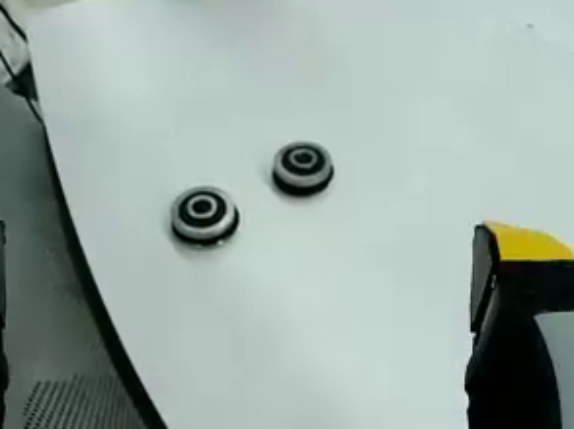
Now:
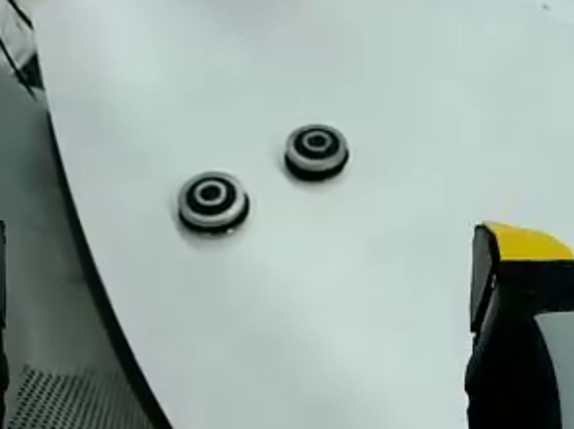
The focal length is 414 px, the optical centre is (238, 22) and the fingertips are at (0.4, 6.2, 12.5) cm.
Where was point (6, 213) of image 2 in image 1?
[6, 218]
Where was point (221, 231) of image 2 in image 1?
[211, 242]
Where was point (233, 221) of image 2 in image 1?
[223, 233]
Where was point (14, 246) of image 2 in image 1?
[13, 255]
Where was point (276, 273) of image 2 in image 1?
[265, 286]
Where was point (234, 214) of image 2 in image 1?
[224, 226]
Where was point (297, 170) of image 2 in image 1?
[285, 185]
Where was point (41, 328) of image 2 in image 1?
[40, 338]
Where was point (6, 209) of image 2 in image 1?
[5, 219]
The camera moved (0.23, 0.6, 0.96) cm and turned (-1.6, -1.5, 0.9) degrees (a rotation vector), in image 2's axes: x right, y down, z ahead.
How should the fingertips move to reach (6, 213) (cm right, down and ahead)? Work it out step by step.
Same point in image 1: (6, 218)
Lens distortion: too large to triangulate
Depth ≈ 21.1 cm
Right of the camera ≈ -14.6 cm
Down from the camera ≈ 12.0 cm
Offset = (right, down, depth) - fingertips = (-14.6, 12.0, 21.1) - (0.4, 6.2, 12.5) = (-15.0, 5.8, 8.6) cm
Between the fingers? no
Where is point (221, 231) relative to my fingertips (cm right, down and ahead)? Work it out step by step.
Same point in image 1: (211, 242)
Lens distortion: too large to triangulate
Depth ≈ 22.1 cm
Right of the camera ≈ -1.0 cm
Down from the camera ≈ 12.2 cm
Offset = (right, down, depth) - fingertips = (-1.0, 12.2, 22.1) - (0.4, 6.2, 12.5) = (-1.4, 6.0, 9.6) cm
Between the fingers? no
